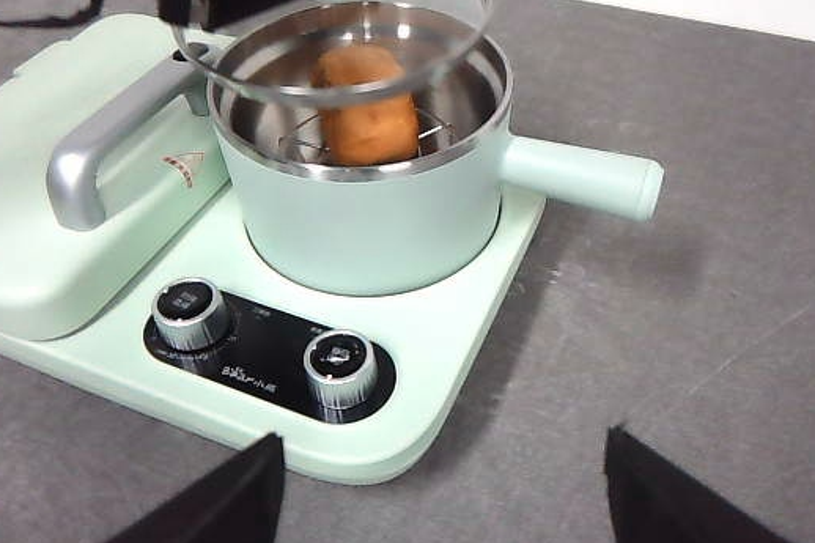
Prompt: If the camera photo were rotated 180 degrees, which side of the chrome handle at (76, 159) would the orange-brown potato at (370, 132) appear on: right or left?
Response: Left

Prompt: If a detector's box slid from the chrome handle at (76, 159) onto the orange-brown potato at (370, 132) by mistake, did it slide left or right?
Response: Right

